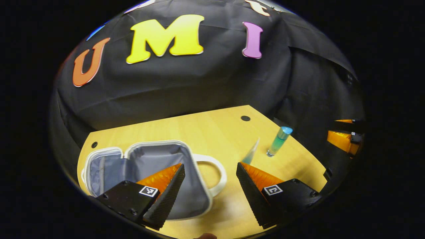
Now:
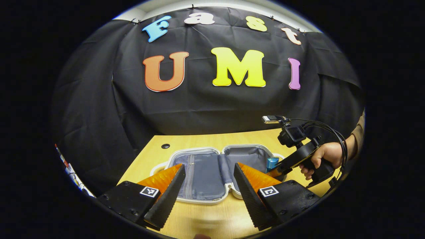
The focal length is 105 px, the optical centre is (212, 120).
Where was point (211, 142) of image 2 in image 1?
[134, 136]
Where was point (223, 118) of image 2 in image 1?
[146, 102]
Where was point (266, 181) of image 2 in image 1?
on the gripper
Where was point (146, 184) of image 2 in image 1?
on the gripper
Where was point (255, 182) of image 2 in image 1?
on the gripper
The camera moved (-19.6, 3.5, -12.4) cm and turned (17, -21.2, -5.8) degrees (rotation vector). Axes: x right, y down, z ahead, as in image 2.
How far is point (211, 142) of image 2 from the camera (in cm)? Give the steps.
In image 1: (134, 136)
Lens distortion: too large to triangulate
Estimated depth ≈ 54.7 cm
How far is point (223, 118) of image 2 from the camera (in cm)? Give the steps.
In image 1: (146, 102)
Lens distortion: too large to triangulate
Estimated depth ≈ 63.4 cm
